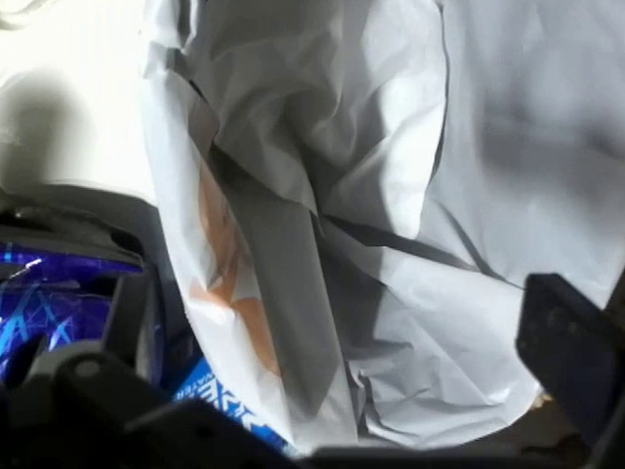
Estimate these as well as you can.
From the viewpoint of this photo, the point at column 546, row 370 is 16 cm away.
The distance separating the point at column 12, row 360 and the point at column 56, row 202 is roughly 15 cm.
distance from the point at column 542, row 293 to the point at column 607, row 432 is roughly 6 cm
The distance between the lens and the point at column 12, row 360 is 41 cm.
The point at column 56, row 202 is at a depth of 52 cm.
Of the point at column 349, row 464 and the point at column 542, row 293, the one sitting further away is the point at column 542, row 293.
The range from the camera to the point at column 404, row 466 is 10 cm.
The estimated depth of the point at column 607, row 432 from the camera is 10 cm.
